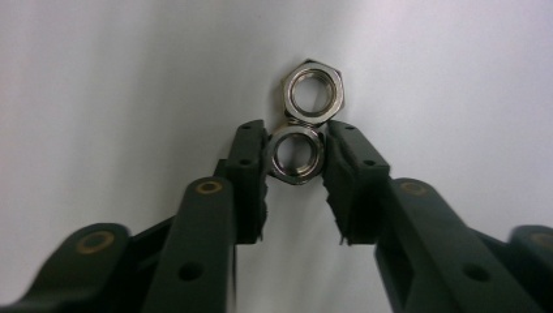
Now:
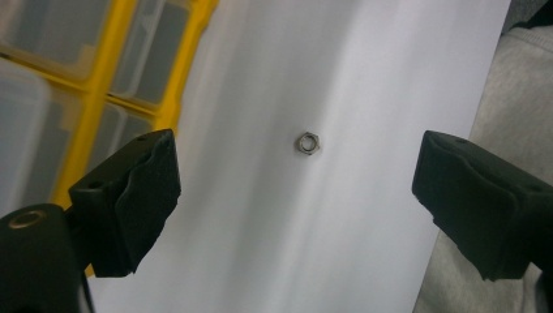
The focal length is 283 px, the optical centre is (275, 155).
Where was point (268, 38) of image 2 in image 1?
out of view
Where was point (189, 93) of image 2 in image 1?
out of view
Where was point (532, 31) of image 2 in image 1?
out of view
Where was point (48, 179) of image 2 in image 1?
out of view
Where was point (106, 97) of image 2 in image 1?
out of view
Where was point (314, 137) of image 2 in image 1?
[332, 76]
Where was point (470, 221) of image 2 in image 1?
on the gripper
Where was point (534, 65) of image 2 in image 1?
out of view
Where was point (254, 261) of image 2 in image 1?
out of view
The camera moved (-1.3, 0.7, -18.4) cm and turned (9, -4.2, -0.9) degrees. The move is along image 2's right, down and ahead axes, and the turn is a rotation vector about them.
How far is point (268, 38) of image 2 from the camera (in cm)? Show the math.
Same point in image 1: out of view, so can't triangulate
Depth: about 29.8 cm
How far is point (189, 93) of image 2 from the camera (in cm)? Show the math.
Same point in image 1: out of view, so can't triangulate
Depth: about 30.4 cm
